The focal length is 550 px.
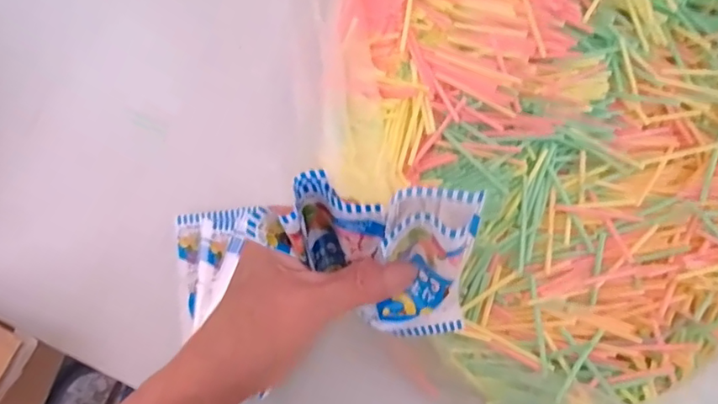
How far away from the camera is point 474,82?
1.292ft

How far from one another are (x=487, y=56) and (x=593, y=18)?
8.6 centimetres

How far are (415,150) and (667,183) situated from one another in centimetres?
18.5

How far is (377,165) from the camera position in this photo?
38.7cm

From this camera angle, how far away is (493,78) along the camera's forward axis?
391 mm

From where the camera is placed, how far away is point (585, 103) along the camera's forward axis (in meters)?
0.39

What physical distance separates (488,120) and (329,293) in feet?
0.61

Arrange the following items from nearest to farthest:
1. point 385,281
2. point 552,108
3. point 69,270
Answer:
point 385,281 → point 552,108 → point 69,270

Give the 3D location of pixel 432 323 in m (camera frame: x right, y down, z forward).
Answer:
(0.040, 0.066, 0.296)

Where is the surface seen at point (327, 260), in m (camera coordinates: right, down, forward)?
(-0.017, 0.032, 0.299)

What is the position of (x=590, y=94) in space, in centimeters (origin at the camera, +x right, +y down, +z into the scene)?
(16.7, -7.7, 39.5)

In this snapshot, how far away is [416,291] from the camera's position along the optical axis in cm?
27.6

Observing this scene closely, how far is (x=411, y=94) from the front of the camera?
0.39 m

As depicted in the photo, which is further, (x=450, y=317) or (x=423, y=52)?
(x=423, y=52)

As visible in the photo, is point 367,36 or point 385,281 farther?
point 367,36

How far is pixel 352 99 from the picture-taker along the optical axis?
0.40 metres

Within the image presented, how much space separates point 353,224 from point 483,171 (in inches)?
5.76

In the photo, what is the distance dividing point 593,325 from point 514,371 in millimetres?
69

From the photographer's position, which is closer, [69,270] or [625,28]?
[625,28]

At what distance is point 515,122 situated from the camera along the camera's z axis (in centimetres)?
38.5

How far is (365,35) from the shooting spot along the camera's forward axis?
414mm

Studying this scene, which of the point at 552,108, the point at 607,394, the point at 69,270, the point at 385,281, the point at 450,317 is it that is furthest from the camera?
the point at 69,270

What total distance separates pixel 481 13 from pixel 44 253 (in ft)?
1.39
